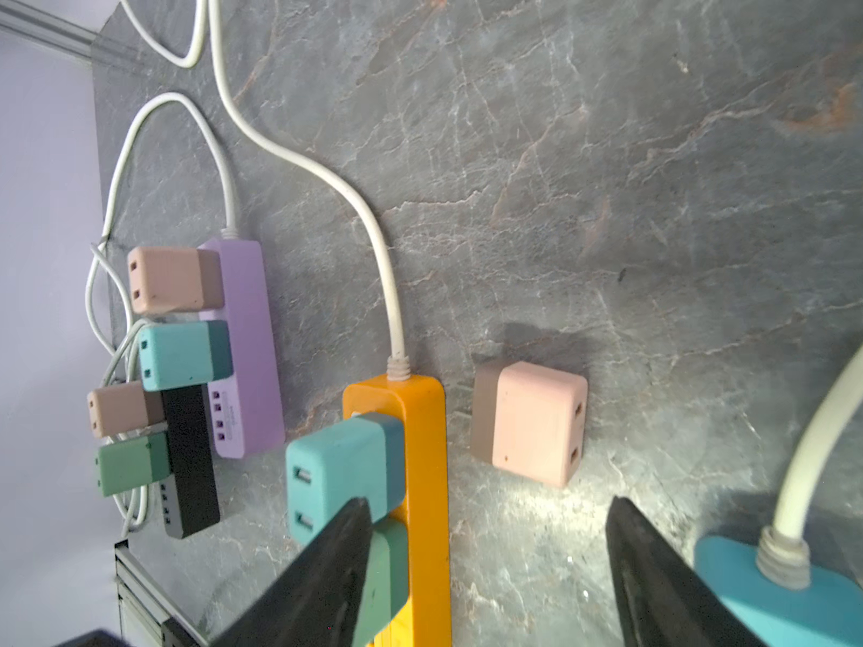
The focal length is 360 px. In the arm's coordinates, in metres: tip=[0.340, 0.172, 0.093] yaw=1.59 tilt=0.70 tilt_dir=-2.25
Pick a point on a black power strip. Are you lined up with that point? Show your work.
Black power strip: at (188, 465)
Going straight down, the gripper lands at: (560, 444)
Offset right in the picture ≈ -0.387 m
Offset up in the picture ≈ -0.101 m
Picture right, in the arm's axes = (cos(yaw), sin(yaw)) = (cos(1.59), sin(1.59)) = (-0.019, 1.000)
Picture up, in the arm's axes = (-sin(yaw), cos(yaw)) = (-1.000, -0.019)
Move = offset right × picture right + offset up × picture up = -0.387 × (-0.019, 1.000) + (-0.101) × (-1.000, -0.019) = (0.108, -0.385) m
Goal = tip + move = (0.340, 0.172) + (0.108, -0.385) = (0.448, -0.213) m
Distance to move = √(0.108² + (-0.385)²) = 0.400 m
Lined up (within 0.02 m)? 0.400 ≥ 0.02, so no
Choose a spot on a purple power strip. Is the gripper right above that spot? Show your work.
Purple power strip: at (245, 346)
Going straight down, the gripper lands at: (560, 444)
Offset right in the picture ≈ -0.256 m
Offset up in the picture ≈ 0.018 m
Picture right, in the arm's axes = (cos(yaw), sin(yaw)) = (cos(1.59), sin(1.59)) = (-0.019, 1.000)
Picture up, in the arm's axes = (-sin(yaw), cos(yaw)) = (-1.000, -0.019)
Move = offset right × picture right + offset up × picture up = -0.256 × (-0.019, 1.000) + 0.018 × (-1.000, -0.019) = (-0.013, -0.256) m
Goal = tip + move = (0.340, 0.172) + (-0.013, -0.256) = (0.327, -0.084) m
Distance to move = √((-0.013)² + (-0.256)²) = 0.256 m
Lined up (within 0.02 m)? 0.256 ≥ 0.02, so no
